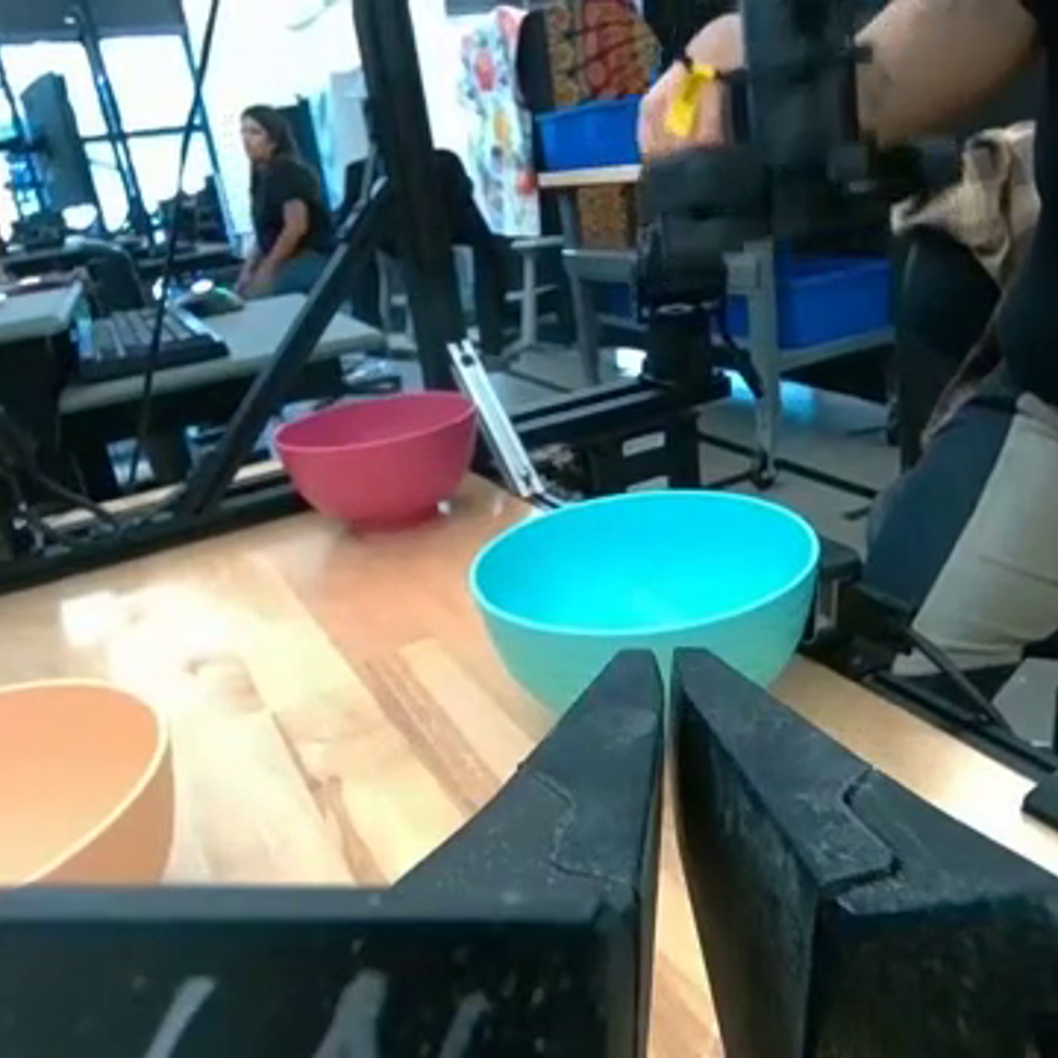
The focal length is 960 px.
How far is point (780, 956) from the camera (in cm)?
7.1
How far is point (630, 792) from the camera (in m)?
0.07
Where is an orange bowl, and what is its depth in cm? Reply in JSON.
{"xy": [7, 789], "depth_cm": 35.4}
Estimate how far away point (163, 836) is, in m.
0.30
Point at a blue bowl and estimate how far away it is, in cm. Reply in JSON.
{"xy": [648, 571], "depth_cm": 47.3}
